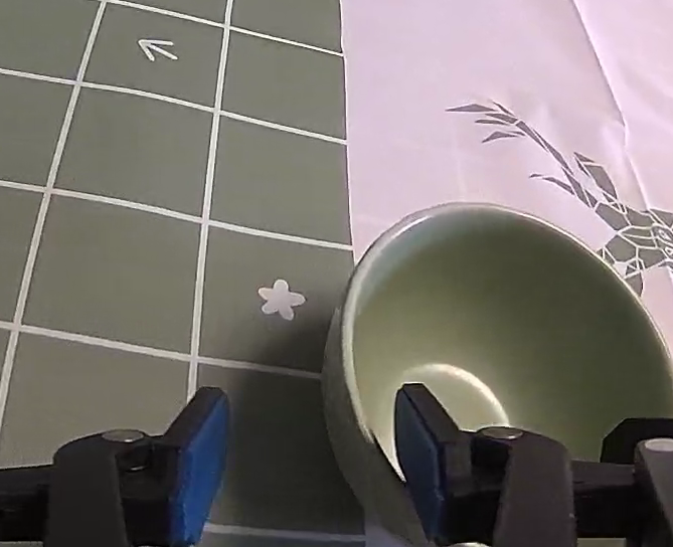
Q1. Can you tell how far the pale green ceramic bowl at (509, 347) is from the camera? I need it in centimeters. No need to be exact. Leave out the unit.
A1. 21

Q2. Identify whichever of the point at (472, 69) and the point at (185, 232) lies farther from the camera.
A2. point at (472, 69)

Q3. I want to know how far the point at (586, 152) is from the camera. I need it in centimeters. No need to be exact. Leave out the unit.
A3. 32

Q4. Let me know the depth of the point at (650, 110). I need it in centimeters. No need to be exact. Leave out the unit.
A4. 36

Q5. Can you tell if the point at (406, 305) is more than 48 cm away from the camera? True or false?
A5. false

